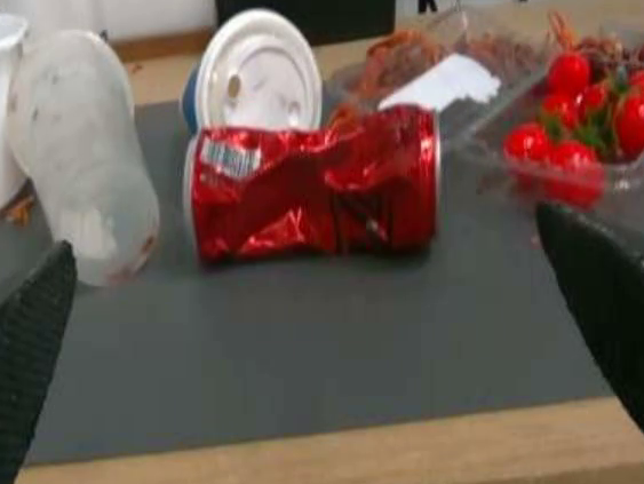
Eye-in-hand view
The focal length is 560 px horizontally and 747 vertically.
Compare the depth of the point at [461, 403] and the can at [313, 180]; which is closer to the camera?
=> the point at [461, 403]
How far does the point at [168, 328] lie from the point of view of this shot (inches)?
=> 10.8 in
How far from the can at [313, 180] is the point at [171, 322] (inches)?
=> 3.7 in
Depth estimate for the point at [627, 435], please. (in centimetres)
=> 21.6 cm
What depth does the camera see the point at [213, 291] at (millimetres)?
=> 296 mm
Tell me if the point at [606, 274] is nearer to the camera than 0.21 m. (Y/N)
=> Y
